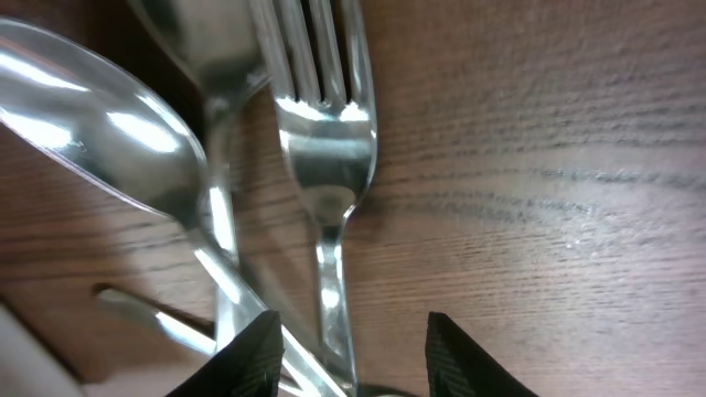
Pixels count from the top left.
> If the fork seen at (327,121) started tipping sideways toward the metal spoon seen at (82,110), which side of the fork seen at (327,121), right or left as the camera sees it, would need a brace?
Left.
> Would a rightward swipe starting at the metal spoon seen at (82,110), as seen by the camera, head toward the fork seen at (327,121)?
Yes.
